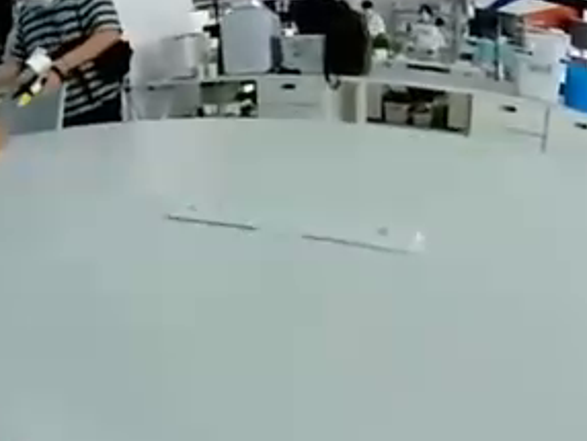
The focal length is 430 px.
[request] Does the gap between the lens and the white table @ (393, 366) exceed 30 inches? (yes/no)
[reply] No.
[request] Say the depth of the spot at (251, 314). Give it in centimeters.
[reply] 32.9 centimeters.
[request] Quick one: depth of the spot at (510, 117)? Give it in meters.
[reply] Close to 1.944 meters.
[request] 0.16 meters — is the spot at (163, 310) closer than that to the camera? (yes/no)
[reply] No.
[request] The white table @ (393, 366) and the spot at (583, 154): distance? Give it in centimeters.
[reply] I'd say 215.4 centimeters.
